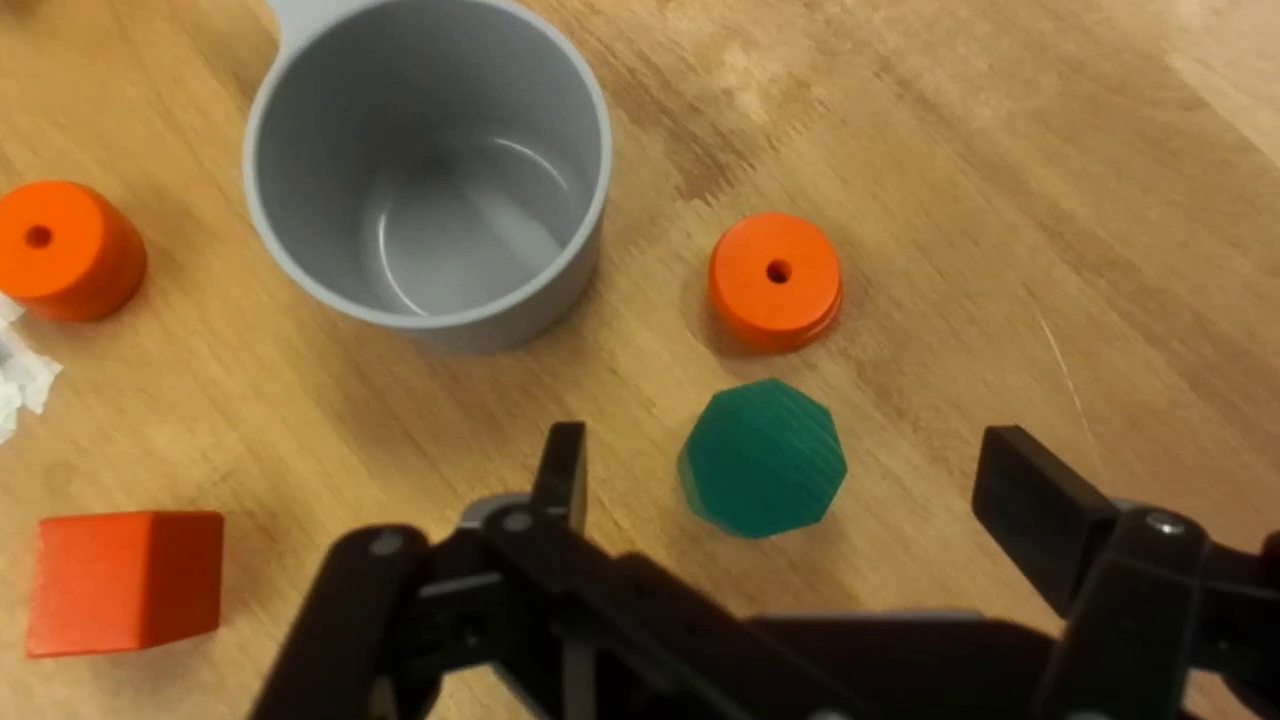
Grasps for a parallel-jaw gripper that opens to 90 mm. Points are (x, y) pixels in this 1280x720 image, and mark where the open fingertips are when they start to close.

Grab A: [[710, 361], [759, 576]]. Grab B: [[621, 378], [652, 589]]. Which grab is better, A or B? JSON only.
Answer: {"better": "A", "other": "slips"}

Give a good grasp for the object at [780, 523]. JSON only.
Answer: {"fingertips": [[705, 366], [794, 566]]}

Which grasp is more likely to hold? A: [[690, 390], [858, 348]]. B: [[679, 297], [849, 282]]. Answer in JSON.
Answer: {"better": "B", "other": "slips"}

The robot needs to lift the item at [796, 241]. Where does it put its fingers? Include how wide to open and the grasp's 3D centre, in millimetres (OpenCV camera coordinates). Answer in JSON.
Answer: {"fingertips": [[680, 301], [848, 280]], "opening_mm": 51, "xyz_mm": [36, -22, 220]}

